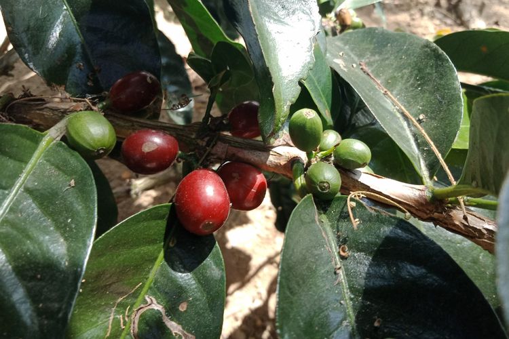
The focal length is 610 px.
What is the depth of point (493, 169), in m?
0.131
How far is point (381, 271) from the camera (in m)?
0.144
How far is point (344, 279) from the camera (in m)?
0.143
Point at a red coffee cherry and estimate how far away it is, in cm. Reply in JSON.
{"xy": [201, 202], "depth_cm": 14.3}
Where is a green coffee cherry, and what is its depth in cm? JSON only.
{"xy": [90, 134], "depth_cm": 14.6}
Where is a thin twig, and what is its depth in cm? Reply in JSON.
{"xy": [413, 122], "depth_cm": 16.9}
